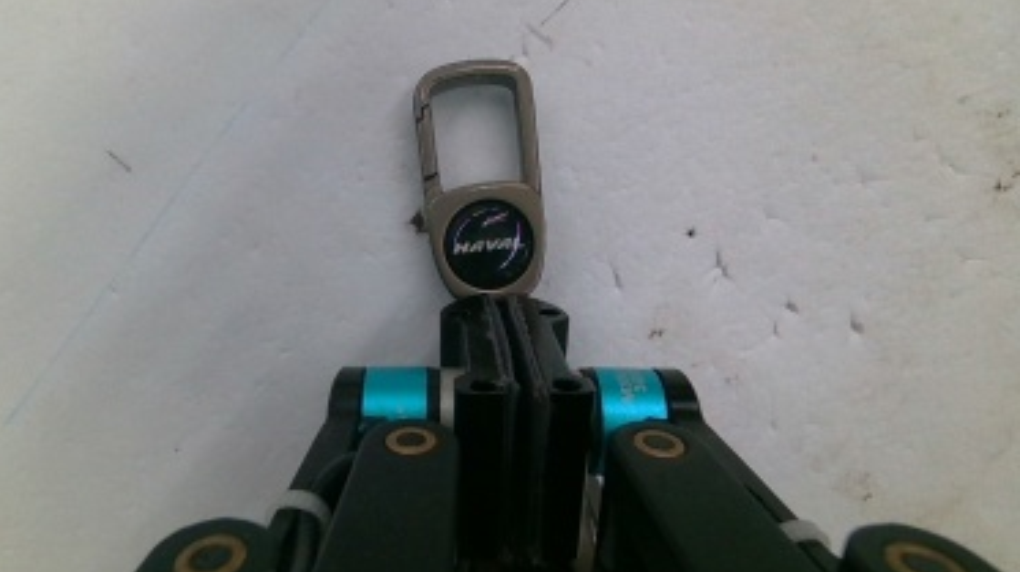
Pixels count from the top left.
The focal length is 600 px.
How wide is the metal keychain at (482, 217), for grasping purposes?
0.021 m.
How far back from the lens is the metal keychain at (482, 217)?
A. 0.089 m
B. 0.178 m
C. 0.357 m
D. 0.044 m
A
